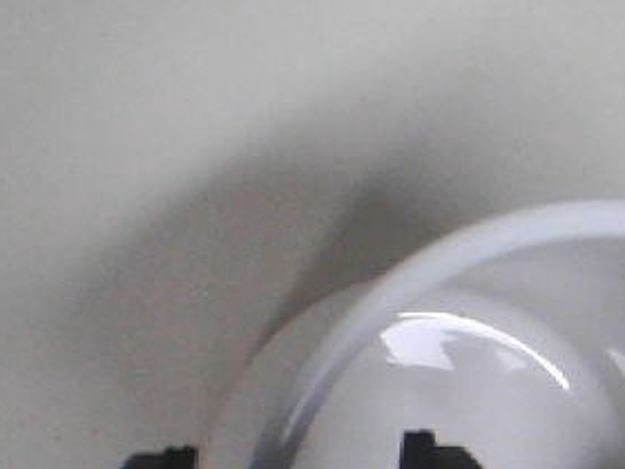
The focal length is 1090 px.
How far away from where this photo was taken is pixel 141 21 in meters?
0.213

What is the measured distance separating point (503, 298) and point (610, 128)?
0.047 meters

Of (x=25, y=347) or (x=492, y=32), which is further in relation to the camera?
(x=492, y=32)

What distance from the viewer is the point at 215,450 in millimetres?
209

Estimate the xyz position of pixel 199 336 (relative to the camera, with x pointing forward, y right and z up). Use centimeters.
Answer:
(21.0, -2.2, -2.0)

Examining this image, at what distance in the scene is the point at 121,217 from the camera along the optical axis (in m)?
0.209

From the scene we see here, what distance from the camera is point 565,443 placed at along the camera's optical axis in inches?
8.60

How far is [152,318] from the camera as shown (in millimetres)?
209

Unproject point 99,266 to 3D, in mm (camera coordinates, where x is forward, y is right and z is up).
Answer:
(208, -41, -6)

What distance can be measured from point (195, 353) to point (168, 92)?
0.051m

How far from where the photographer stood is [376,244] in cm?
21.9

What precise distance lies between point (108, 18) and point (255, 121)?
0.113 feet

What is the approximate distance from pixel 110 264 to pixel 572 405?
9.5 centimetres

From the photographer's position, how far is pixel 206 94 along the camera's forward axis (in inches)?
8.45

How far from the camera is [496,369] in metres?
0.218

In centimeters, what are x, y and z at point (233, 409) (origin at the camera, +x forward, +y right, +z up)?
(21.0, -1.5, -3.4)

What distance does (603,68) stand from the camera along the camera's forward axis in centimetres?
23.1

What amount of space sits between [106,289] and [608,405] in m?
0.099
